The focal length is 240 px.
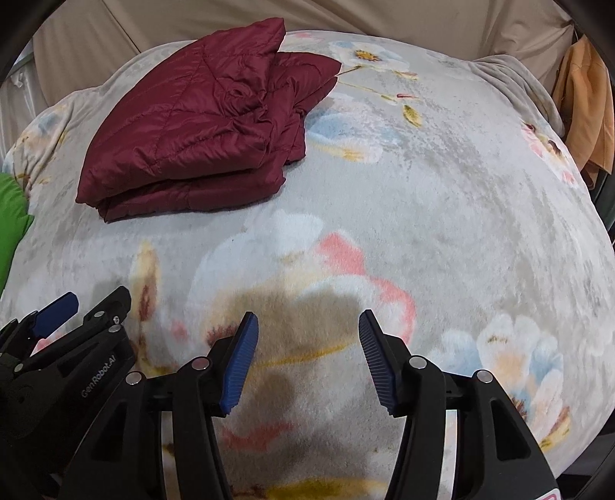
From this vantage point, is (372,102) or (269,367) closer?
(269,367)

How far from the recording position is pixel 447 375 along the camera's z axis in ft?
0.232

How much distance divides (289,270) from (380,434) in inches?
5.17

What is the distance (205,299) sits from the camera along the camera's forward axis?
16.0 centimetres

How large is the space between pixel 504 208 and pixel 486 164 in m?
0.077

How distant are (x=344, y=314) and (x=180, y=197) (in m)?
0.168

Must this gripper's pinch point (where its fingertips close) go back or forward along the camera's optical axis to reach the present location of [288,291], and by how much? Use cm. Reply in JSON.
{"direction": "forward", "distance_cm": 3.4}

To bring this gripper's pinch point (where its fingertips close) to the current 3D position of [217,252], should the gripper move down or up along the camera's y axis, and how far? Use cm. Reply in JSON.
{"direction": "up", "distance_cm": 4.2}

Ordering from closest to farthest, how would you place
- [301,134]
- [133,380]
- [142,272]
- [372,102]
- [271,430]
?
[133,380] < [271,430] < [142,272] < [301,134] < [372,102]

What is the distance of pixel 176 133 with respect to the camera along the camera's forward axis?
0.477 feet

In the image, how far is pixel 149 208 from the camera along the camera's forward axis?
19.1 centimetres

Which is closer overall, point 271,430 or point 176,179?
point 271,430

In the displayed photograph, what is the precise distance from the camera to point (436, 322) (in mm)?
150

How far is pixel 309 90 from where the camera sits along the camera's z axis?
19.7cm

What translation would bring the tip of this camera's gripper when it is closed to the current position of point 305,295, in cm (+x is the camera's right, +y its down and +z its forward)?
(-0.3, -1.1, 3.3)

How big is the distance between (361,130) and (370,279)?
0.639ft

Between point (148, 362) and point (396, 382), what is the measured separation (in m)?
0.165

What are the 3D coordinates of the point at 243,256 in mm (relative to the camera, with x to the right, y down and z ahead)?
(-49, -2, 177)

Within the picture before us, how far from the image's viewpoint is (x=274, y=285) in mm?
166

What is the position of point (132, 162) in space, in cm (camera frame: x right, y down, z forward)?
(-14.5, -7.9, 14.5)

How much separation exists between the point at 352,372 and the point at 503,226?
227mm

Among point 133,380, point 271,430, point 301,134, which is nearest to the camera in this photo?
point 133,380

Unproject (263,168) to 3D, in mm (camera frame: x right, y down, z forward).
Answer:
(-35, -73, 179)

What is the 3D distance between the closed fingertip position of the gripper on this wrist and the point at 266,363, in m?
0.042

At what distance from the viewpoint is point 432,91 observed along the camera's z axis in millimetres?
298

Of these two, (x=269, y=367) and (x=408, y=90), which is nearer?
(x=269, y=367)

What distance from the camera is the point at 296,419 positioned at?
0.402 ft
